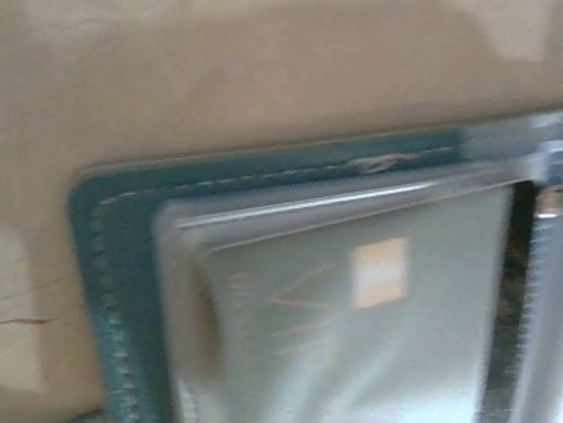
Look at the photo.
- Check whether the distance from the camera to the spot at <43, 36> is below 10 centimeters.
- yep
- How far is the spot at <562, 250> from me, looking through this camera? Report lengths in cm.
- approx. 10.8 centimeters
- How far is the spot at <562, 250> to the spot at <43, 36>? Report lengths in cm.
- approx. 9.1 centimeters
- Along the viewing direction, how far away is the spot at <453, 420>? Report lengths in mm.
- approx. 117 millimeters
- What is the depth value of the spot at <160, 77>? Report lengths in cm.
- approx. 7.8 centimeters
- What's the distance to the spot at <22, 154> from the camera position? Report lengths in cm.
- approx. 7.6 centimeters
